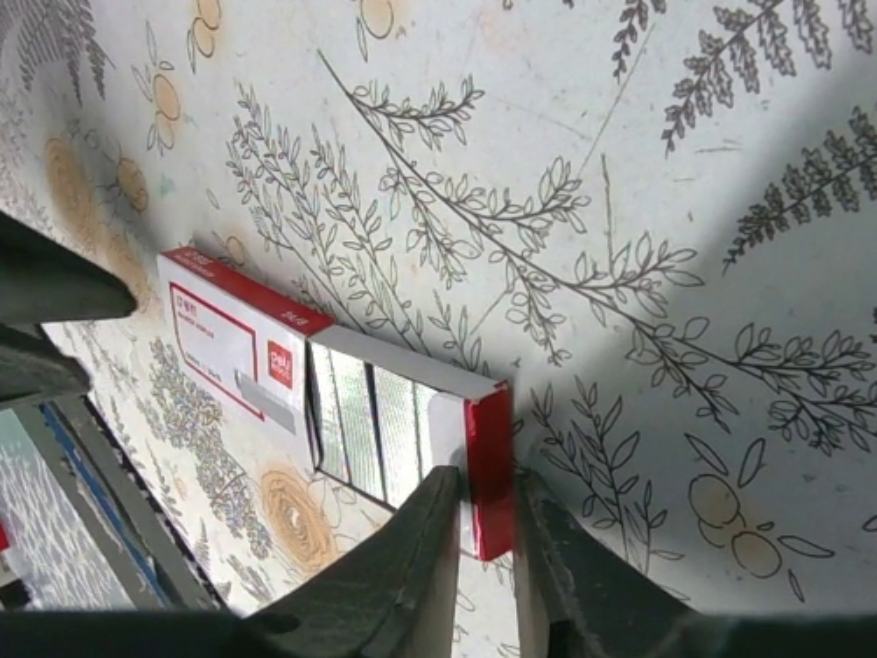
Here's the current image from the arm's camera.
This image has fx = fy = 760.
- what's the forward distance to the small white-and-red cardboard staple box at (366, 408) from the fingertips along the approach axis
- 2.0 centimeters
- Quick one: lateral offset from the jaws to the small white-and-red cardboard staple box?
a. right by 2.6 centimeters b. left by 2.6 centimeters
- b
